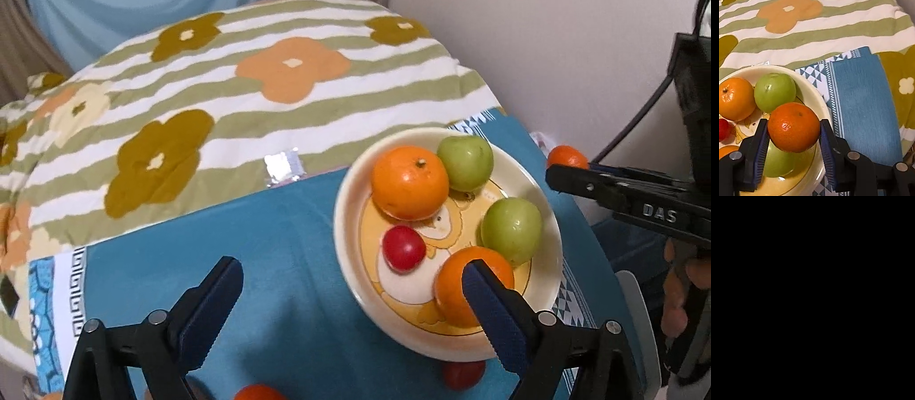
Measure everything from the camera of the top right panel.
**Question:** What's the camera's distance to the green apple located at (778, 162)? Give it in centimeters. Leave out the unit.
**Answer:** 14.7

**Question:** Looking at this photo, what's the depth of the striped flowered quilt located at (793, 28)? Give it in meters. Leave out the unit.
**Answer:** 0.577

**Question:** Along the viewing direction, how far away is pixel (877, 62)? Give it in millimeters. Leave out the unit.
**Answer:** 233

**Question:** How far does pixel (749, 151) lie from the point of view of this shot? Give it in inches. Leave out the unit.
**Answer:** 3.0

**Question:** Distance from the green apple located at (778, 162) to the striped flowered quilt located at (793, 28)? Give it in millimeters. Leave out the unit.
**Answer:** 541

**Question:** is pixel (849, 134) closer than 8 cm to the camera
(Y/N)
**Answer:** N.

